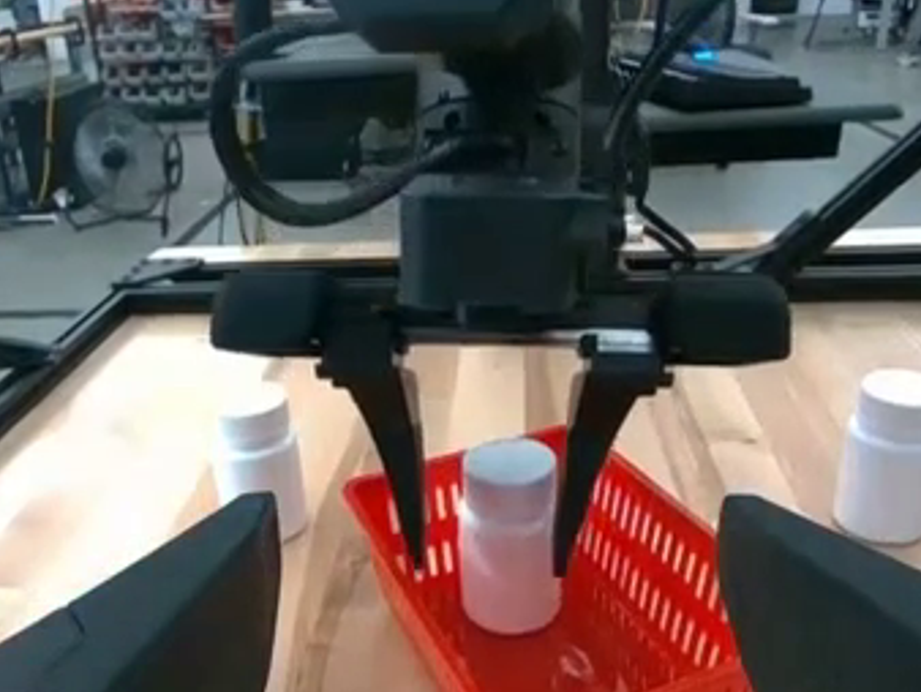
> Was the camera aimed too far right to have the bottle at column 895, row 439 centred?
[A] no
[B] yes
A
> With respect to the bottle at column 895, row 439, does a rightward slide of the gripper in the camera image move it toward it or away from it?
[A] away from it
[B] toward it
B
